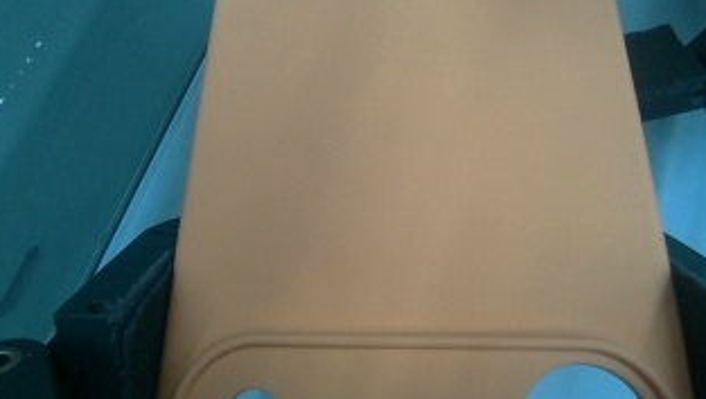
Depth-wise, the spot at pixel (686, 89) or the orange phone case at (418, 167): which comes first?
the orange phone case at (418, 167)
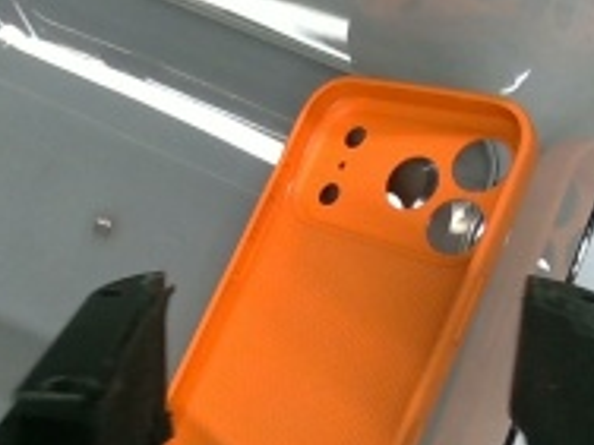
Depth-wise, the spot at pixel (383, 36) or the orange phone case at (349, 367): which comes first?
the orange phone case at (349, 367)
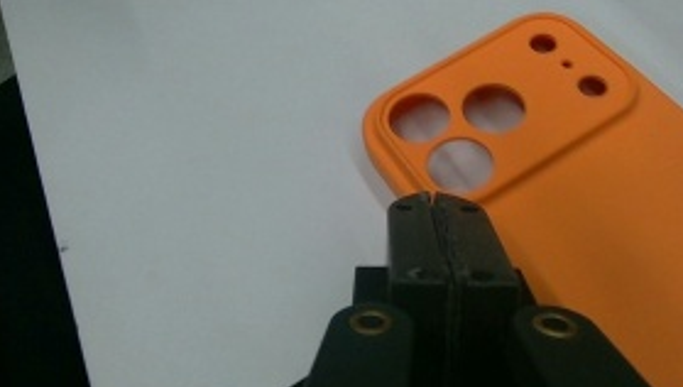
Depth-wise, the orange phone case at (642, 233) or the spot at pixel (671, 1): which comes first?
the orange phone case at (642, 233)
